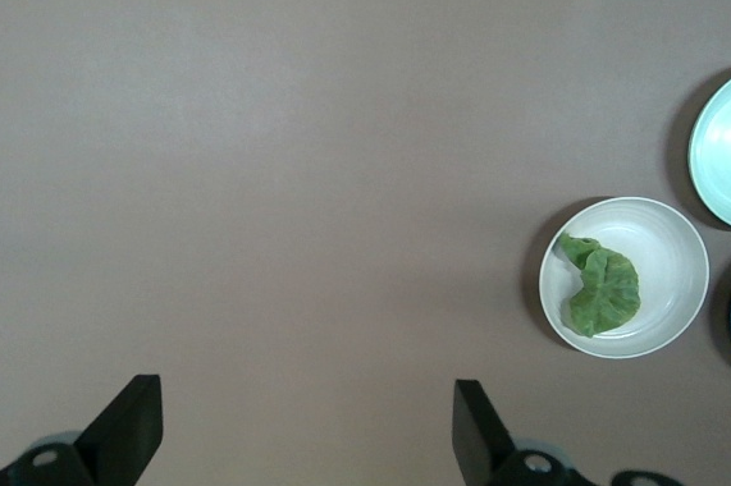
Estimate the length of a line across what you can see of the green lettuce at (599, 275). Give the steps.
Real span ≈ 11.1 cm
Edges: (597, 242), (603, 332)
Span in the image = √((603 − 597)² + (332 − 242)²) = 90 px
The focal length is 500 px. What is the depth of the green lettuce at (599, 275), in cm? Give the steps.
Distance from the camera = focal length × real span / span in the image = 500 × 11.1 / 90 = 61.7 cm
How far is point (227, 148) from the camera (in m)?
0.602
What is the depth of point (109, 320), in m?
0.640
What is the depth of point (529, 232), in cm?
60.3
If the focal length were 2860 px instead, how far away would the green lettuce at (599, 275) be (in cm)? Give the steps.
Distance from the camera = focal length × real span / span in the image = 2860 × 11.1 / 90 = 352.7 cm
